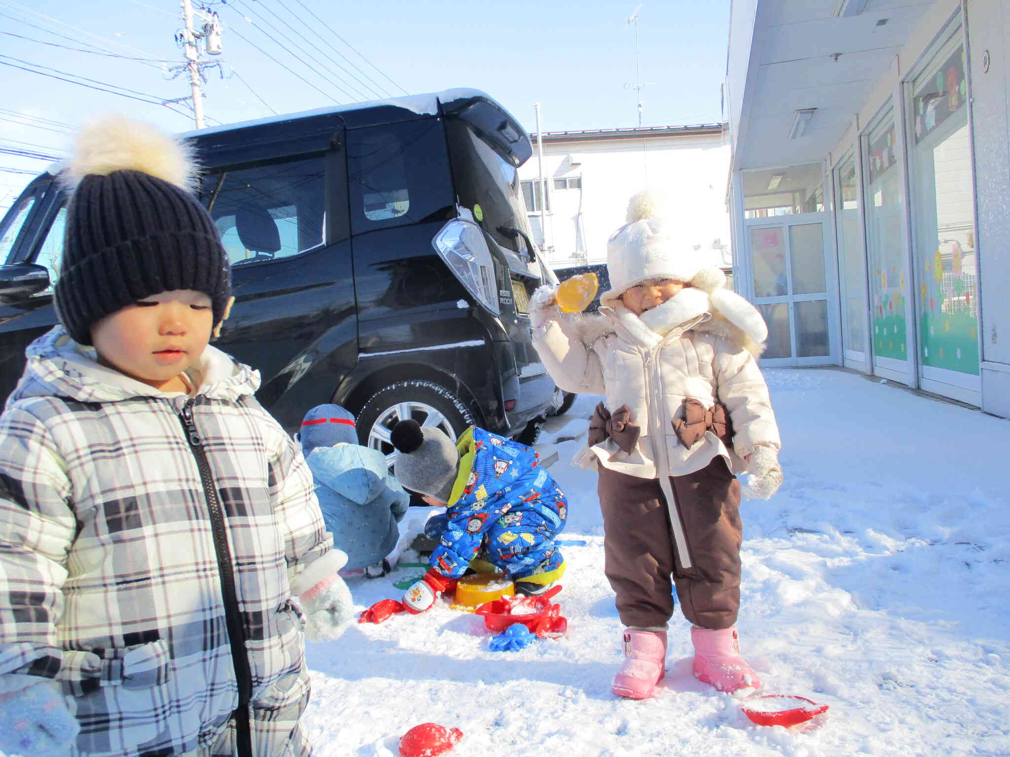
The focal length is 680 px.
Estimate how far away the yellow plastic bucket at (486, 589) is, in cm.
271.9
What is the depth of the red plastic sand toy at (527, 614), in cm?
247.5
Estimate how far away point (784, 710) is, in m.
1.704
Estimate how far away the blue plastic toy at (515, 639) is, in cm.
231.2
